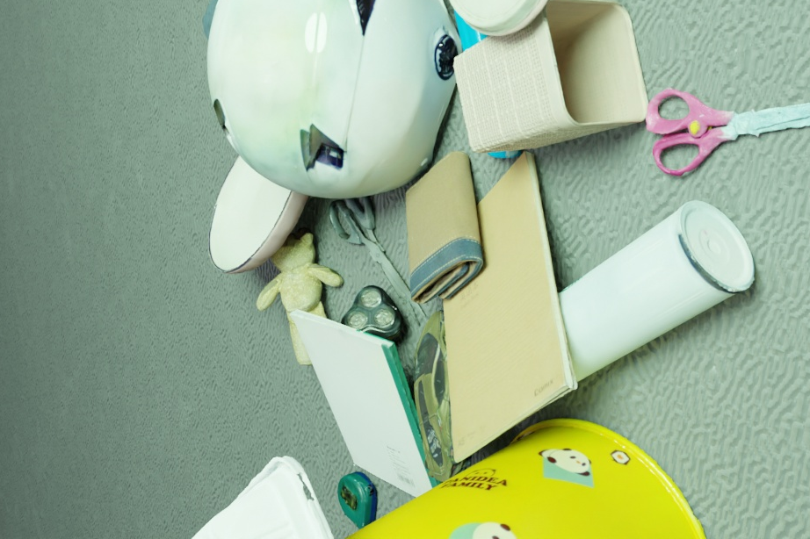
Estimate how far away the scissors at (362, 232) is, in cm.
84.0
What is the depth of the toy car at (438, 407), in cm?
73.6
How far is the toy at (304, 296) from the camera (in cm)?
91.1
